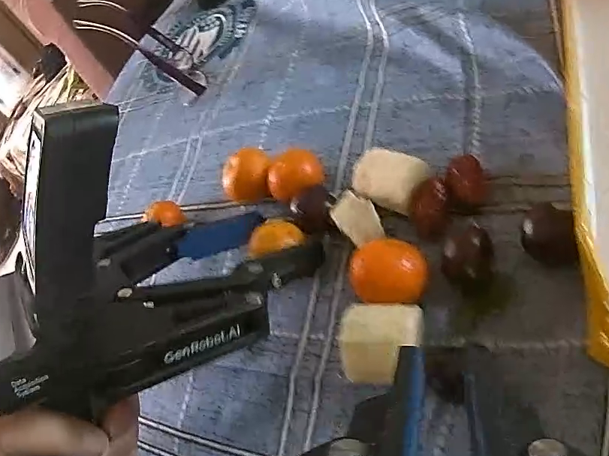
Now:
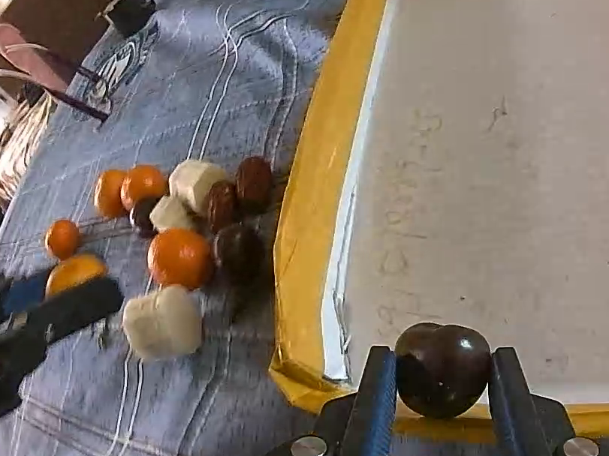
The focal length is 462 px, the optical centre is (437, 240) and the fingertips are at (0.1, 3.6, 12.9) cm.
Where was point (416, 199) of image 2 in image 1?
out of view
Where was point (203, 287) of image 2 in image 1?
[421, 299]
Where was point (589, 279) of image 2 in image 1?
out of view
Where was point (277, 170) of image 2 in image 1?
[486, 170]
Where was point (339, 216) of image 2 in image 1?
[592, 208]
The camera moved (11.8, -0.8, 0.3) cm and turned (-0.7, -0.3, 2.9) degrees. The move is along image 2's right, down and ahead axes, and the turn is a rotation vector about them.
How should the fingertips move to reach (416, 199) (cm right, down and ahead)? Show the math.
Match in image 1: out of view, so can't triangulate
Depth by eye: about 20.7 cm
Right of the camera = (x - centre x) * depth / focal length = (416 - 437) * 20.7 / 462 = -0.9 cm
Down from the camera = (y - centre y) * depth / focal length = (199 - 240) * 20.7 / 462 = -1.8 cm
From the fingertips = (right, down, depth) - fingertips = (-0.9, -1.8, 20.7) - (0.1, 3.6, 12.9) = (-1.0, -5.4, 7.8) cm
If I closed now, would that point be between the fingertips? no
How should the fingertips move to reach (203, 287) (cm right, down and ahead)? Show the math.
Match in image 1: (421, 299)
Lens distortion: too large to triangulate
Depth by eye: about 23.0 cm
Right of the camera: about -12.9 cm
Down from the camera: about 2.6 cm
From the fingertips = (right, down, depth) - fingertips = (-12.9, 2.6, 23.0) - (0.1, 3.6, 12.9) = (-13.0, -1.0, 10.1) cm
If I closed now, would that point be between the fingertips? no
